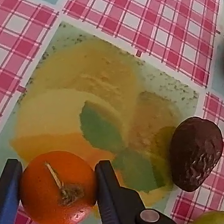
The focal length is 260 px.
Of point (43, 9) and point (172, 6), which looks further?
point (172, 6)

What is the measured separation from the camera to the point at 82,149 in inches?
5.85

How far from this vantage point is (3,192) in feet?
0.264

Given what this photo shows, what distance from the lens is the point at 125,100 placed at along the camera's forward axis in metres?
0.164

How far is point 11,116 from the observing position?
0.456 ft

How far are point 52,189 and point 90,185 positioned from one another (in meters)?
0.016

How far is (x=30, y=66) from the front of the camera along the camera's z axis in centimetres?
15.0

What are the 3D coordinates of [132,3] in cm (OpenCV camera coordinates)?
(1.8, -8.2, 18.6)

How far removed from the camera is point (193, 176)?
144 mm

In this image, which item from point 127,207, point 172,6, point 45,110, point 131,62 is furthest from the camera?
point 172,6

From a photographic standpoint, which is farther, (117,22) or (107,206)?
(117,22)

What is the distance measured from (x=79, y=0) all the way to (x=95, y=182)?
0.426 feet

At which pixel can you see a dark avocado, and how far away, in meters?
[196,158], 0.142 meters

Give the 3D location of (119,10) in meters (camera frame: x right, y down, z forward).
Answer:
(0.007, -0.074, 0.181)

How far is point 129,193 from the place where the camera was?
0.090m

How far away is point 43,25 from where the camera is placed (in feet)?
0.520

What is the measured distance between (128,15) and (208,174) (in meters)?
0.123

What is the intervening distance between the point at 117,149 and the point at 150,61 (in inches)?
2.55
